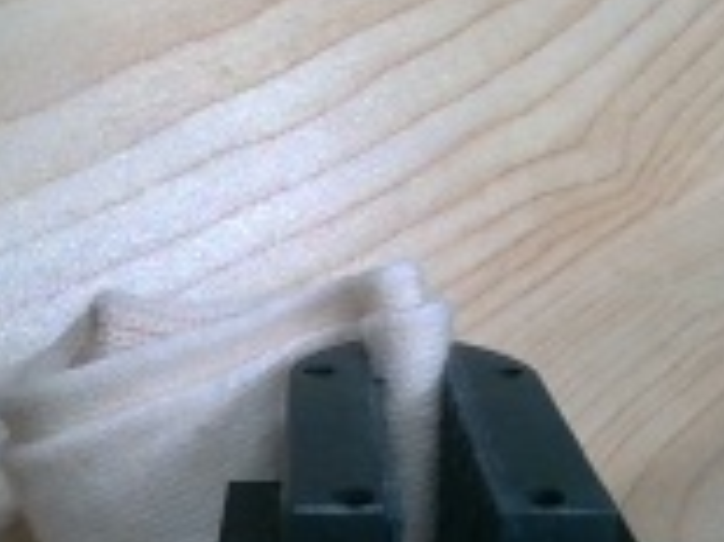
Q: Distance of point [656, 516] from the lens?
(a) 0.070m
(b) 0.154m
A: (b)
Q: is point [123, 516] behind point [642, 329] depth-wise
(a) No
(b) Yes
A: (a)
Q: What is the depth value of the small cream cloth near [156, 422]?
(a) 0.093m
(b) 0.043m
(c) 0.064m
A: (a)
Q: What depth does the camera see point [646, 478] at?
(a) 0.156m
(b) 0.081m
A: (a)
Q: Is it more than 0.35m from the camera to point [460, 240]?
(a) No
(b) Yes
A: (a)
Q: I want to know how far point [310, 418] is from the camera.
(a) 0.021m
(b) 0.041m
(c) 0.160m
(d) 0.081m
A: (d)
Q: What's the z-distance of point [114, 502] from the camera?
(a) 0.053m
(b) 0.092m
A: (b)
